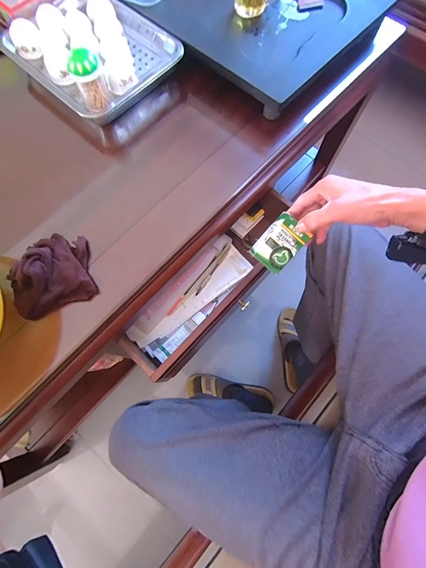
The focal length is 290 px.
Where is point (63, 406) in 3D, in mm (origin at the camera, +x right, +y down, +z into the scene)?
(-417, 342, 819)

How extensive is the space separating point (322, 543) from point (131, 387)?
77.9 cm

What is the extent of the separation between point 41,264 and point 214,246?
0.349 metres

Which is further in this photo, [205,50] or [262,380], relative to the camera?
[262,380]

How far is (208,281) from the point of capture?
0.660 metres

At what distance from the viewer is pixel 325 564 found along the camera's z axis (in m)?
0.351

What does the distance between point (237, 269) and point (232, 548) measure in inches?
18.55

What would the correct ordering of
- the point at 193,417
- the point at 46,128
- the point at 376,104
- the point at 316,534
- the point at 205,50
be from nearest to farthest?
1. the point at 316,534
2. the point at 193,417
3. the point at 205,50
4. the point at 46,128
5. the point at 376,104

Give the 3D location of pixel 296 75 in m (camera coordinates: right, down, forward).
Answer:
(0.147, -0.366, 0.515)

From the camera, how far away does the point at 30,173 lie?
725 millimetres

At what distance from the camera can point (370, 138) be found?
1151mm

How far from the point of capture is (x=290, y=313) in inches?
36.59

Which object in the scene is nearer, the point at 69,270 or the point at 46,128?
the point at 69,270

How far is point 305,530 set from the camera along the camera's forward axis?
0.361m

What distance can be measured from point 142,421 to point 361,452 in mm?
312

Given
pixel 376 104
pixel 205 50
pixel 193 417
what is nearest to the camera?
pixel 193 417

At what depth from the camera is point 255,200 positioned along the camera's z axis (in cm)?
63.9

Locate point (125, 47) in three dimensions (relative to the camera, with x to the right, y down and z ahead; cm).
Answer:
(-16.1, -43.7, 54.2)

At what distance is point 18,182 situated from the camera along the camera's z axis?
720 millimetres

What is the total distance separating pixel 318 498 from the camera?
37.8cm

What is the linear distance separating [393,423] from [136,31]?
805mm

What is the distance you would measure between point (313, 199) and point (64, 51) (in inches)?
20.63
